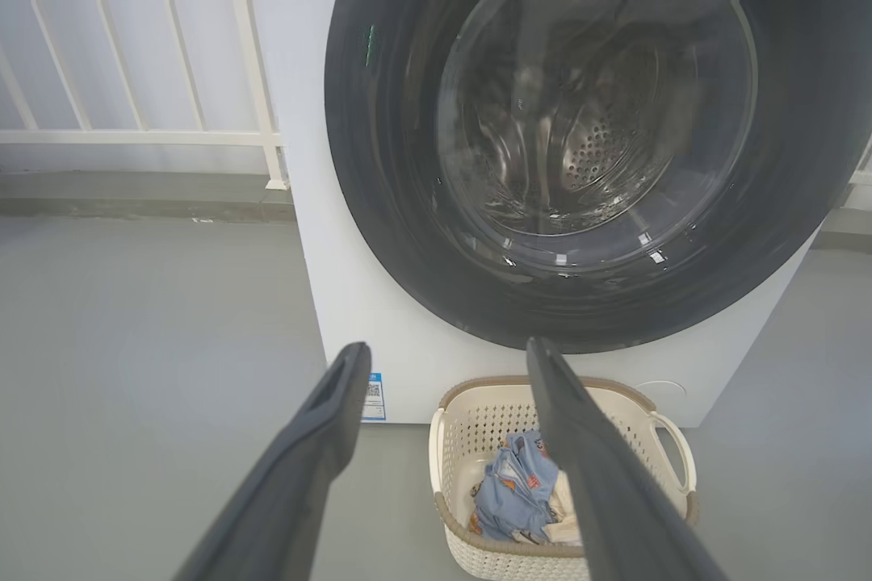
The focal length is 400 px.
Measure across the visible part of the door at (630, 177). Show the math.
Physical size: about 44.9 cm
Endpoints: (337, 177), (849, 177)
Size in pixels = 849 - 337 = 512 px
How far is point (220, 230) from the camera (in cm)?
114.5
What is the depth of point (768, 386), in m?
0.715
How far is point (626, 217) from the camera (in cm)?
45.8
